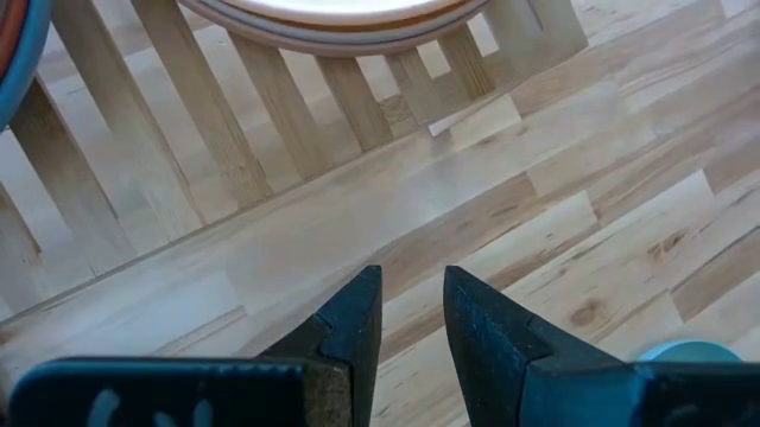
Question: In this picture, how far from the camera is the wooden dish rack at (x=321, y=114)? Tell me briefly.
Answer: 15.6 centimetres, roughly.

